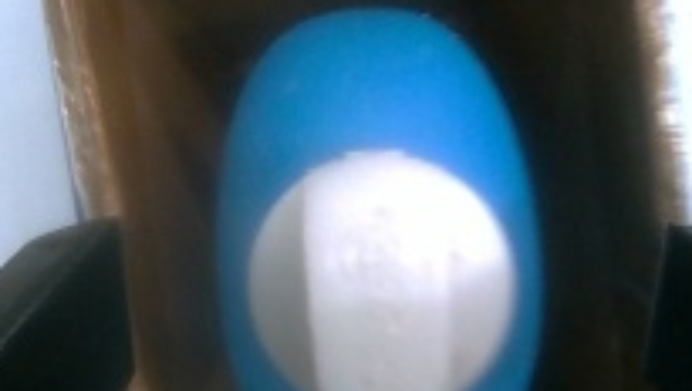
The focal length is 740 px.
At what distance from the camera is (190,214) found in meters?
0.169

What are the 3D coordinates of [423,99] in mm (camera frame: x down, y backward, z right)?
(-15, -119, 12)

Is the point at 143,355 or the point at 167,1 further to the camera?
the point at 167,1

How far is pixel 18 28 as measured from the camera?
298 millimetres

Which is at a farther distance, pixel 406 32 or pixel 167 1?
pixel 167 1

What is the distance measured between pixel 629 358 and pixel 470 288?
68 mm

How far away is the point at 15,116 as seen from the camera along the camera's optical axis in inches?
11.68

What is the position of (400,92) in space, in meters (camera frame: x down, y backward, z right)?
(-0.016, -0.119, 0.009)

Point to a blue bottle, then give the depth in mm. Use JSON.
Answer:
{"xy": [379, 267], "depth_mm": 83}

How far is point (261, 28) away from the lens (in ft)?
0.721

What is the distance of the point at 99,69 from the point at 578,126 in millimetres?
94

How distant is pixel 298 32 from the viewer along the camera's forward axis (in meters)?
0.133

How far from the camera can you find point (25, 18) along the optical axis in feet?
0.978

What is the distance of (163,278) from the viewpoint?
0.143 meters

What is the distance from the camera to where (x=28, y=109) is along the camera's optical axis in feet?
0.972

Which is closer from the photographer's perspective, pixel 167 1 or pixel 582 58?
pixel 582 58

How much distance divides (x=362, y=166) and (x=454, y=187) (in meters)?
0.011
